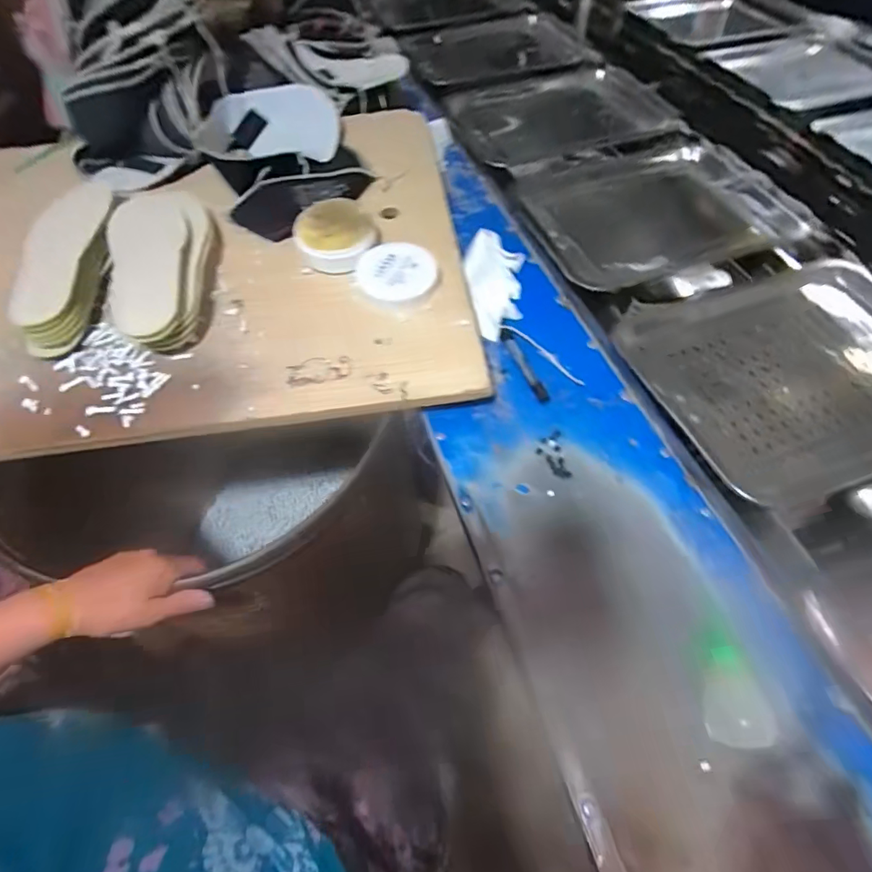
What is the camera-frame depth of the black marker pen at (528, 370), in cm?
59.7
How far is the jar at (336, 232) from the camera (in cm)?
62.4
